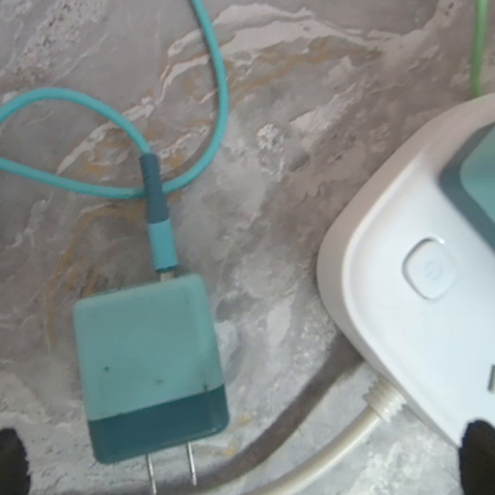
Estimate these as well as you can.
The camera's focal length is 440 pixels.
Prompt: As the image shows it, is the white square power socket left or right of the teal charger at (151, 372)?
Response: right

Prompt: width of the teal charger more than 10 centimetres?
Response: No.

